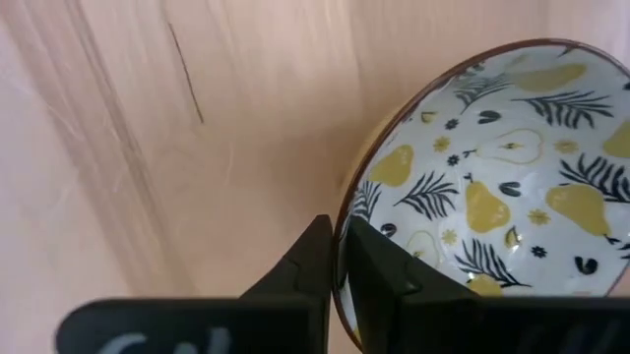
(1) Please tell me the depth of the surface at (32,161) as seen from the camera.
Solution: 12.5 cm
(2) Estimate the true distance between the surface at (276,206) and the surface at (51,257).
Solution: 9.8 cm
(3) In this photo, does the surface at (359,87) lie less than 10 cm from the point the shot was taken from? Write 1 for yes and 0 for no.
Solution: 0
